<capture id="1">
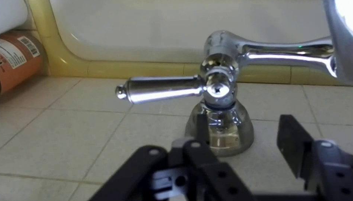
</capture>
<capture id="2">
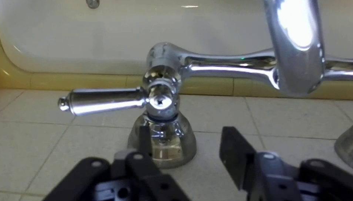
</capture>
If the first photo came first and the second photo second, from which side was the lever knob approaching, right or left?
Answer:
right
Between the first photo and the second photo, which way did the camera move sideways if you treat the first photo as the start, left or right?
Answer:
right
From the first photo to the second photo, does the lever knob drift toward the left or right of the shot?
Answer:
left
